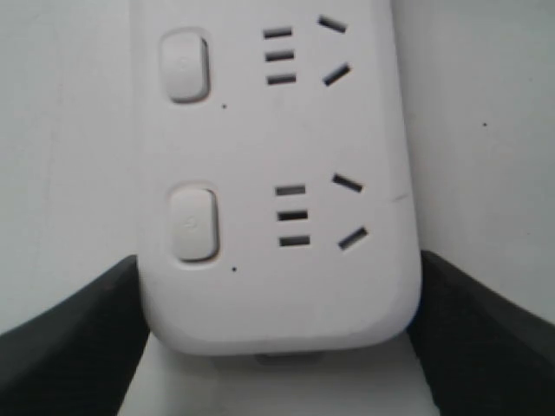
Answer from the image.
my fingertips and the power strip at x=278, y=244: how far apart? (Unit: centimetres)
2.7 centimetres
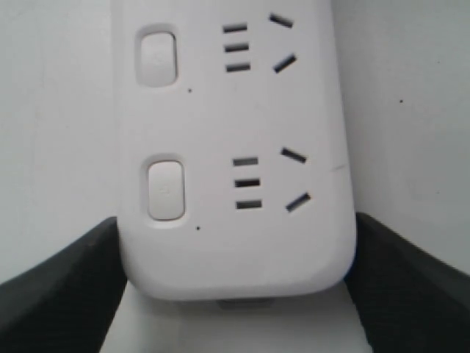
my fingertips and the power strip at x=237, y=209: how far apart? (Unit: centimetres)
2.6 centimetres
